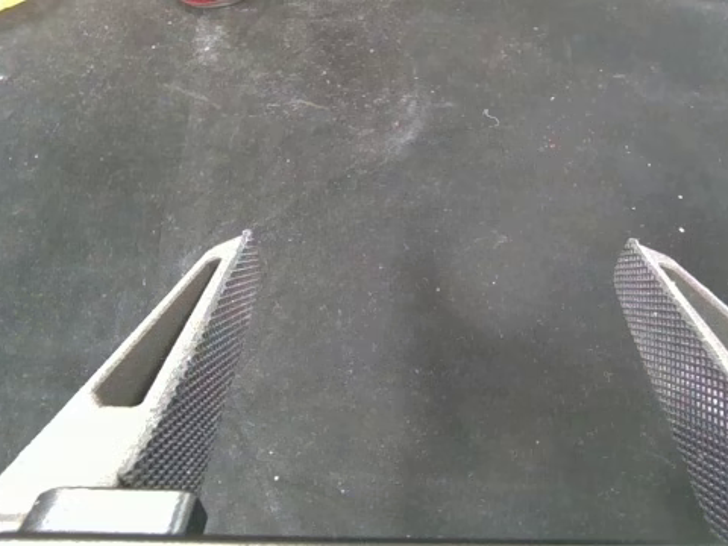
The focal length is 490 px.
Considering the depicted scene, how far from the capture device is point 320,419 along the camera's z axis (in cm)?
18.9

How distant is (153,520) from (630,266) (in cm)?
11.4

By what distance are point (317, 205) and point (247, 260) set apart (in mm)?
107

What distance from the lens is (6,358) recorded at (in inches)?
8.14

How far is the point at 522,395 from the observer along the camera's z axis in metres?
0.187

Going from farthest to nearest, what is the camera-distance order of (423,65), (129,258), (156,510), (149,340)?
(423,65) > (129,258) > (149,340) > (156,510)

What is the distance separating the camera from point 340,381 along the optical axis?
0.639 feet

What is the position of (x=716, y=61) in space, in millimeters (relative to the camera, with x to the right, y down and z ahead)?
(187, -113, 247)

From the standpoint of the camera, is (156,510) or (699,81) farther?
(699,81)

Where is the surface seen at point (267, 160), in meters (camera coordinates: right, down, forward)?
(-0.045, -0.054, 0.239)

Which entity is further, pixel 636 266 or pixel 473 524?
pixel 473 524

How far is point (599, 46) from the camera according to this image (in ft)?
0.838

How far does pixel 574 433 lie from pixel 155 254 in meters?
0.189

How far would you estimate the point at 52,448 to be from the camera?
0.078 m

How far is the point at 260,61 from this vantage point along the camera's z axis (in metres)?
0.265

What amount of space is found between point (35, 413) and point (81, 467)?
0.494 ft

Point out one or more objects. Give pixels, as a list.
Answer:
- red can (222,0)

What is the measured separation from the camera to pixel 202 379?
0.323 ft
